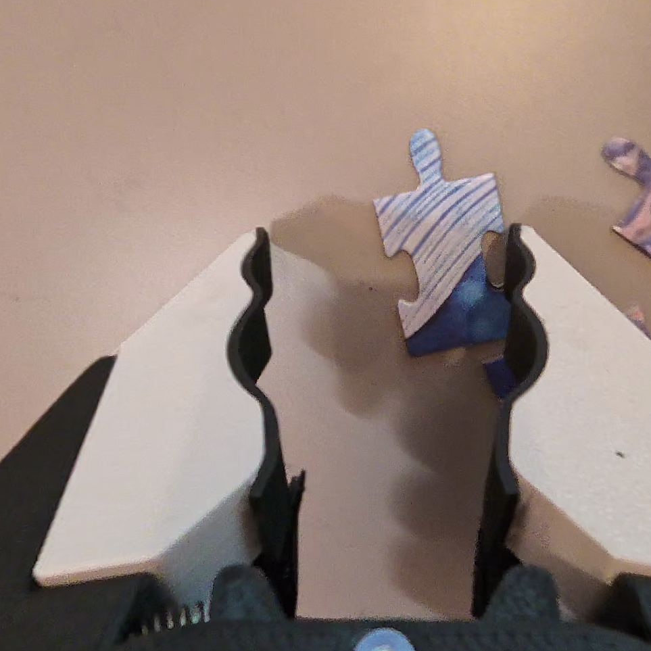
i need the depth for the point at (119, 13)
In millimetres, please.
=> Approx. 150mm.
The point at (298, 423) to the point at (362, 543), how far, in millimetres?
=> Approx. 45mm.
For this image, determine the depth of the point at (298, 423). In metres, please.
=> Approx. 0.17m.
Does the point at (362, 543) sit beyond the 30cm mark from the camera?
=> No.
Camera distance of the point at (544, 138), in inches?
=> Approx. 5in.
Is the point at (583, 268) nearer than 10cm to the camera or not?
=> No.
